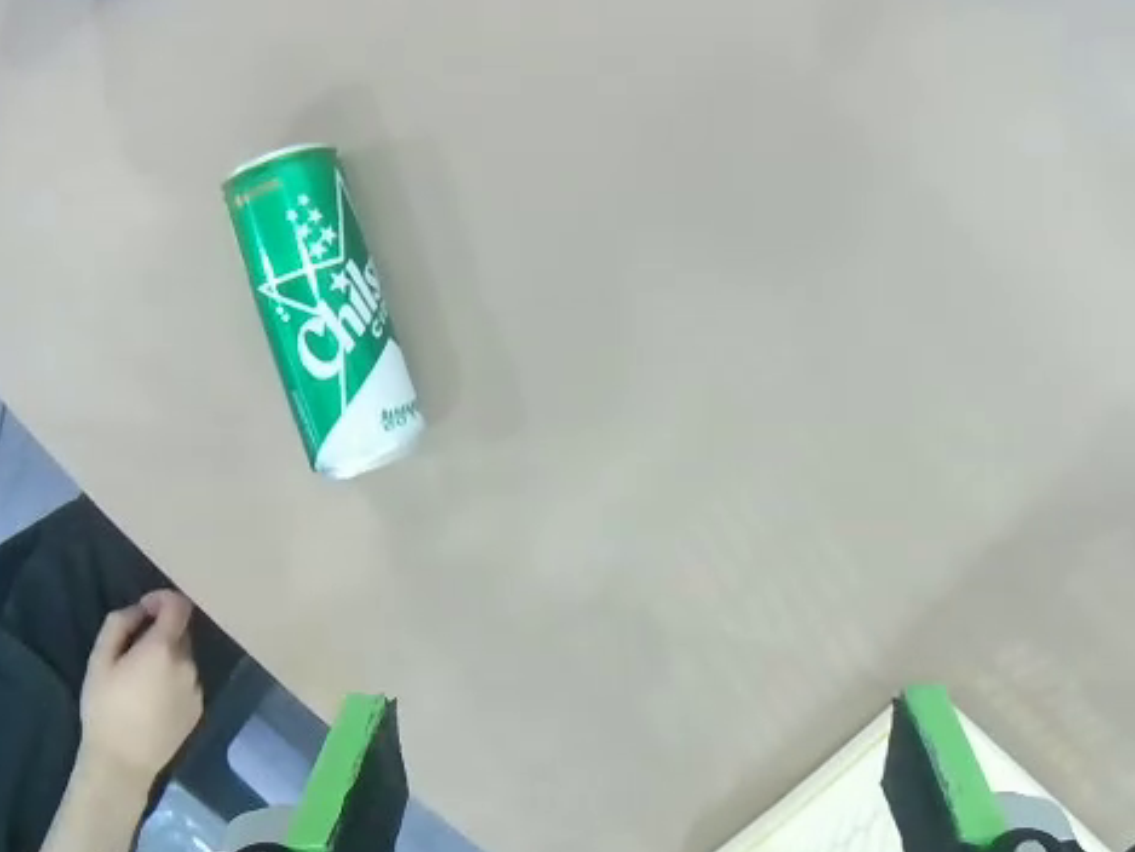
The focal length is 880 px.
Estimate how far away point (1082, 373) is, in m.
0.315
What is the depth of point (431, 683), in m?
0.416
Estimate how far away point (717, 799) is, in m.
0.402
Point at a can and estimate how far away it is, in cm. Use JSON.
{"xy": [310, 262], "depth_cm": 32.3}
